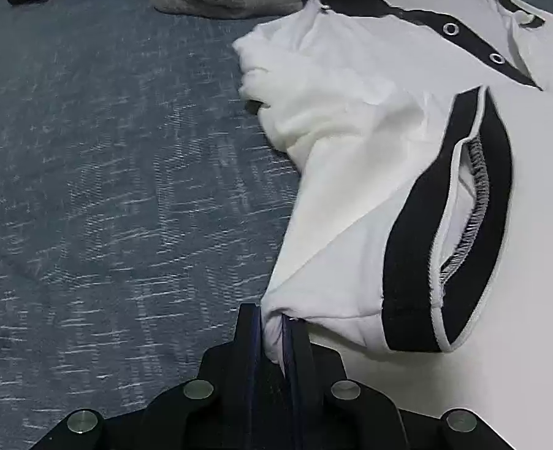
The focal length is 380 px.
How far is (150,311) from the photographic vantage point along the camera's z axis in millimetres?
154

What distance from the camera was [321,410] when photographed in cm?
8.4

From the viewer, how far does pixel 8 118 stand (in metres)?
0.239

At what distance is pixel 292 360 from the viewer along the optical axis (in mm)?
105

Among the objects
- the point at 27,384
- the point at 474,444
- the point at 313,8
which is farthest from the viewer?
the point at 313,8

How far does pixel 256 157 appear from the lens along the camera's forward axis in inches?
7.95

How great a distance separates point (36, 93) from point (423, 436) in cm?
33.4

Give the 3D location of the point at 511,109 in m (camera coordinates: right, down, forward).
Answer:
(0.163, -0.078, 0.217)

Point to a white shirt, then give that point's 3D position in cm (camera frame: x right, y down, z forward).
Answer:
(544, 226), at (14.2, 0.2, 16.5)

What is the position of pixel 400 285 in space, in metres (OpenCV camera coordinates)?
(0.043, 0.021, 0.124)

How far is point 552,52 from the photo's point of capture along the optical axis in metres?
0.280

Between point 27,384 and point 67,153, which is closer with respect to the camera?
point 27,384

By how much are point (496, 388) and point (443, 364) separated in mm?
27

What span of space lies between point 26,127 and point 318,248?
23.1 centimetres

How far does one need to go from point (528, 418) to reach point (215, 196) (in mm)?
180

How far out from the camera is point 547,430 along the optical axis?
11.3 cm

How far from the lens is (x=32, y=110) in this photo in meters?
0.241

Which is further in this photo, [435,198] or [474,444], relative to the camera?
[435,198]

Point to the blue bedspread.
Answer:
[21,194]
